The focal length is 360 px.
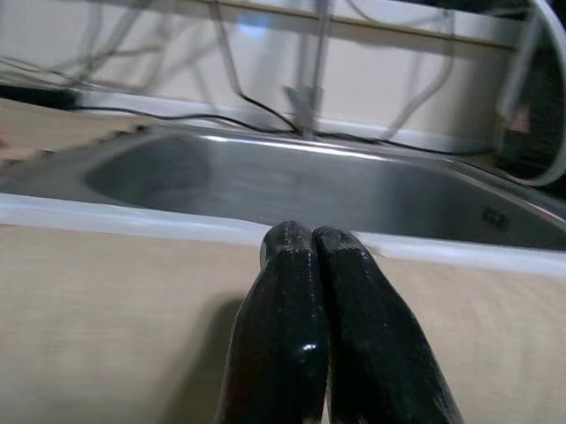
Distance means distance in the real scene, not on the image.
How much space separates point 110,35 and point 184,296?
0.615 meters

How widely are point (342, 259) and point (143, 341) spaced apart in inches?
3.51

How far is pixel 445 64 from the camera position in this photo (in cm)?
63.6

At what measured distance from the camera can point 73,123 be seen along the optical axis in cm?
47.2

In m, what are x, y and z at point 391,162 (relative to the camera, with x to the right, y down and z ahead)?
(0.176, -0.076, 0.585)

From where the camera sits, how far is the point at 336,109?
0.662m

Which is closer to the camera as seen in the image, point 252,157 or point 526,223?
point 526,223

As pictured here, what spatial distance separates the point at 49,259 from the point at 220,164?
44.0 centimetres

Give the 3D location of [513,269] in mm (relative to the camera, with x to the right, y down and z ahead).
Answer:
(121, 33, 187)

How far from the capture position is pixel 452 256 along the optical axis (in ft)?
0.640

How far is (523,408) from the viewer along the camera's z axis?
13.3 centimetres

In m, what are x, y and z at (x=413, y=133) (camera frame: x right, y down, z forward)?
(0.247, -0.142, 0.678)

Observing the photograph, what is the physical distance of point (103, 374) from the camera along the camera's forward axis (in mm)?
125

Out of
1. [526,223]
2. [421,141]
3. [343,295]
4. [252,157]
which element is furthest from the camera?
[421,141]

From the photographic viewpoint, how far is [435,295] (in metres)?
0.149

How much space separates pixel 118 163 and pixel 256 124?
0.983 feet

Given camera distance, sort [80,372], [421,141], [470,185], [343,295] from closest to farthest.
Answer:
1. [343,295]
2. [80,372]
3. [470,185]
4. [421,141]

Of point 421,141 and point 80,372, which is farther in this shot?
point 421,141

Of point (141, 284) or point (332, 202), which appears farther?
point (332, 202)

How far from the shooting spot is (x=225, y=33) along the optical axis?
60.8 centimetres

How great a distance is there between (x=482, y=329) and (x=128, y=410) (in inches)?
5.40

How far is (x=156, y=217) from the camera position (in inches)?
7.73

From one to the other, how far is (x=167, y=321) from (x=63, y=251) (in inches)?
2.29
